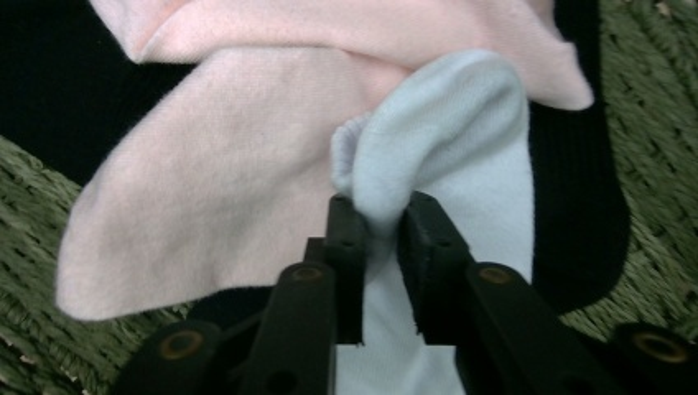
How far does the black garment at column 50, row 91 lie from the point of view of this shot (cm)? The camera is 11.5 centimeters from the black garment at column 50, row 91.
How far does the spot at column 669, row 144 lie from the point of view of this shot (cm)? The camera is 13.3 centimeters from the spot at column 669, row 144.
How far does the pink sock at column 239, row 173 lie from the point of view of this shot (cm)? The camera is 10.1 centimeters from the pink sock at column 239, row 173.
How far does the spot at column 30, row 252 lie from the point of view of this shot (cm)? The camera is 13.6 centimeters from the spot at column 30, row 252.
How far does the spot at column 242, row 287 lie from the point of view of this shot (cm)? The camera is 12.9 centimeters from the spot at column 242, row 287.
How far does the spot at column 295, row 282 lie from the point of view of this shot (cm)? The camera is 6.7 centimeters from the spot at column 295, row 282.
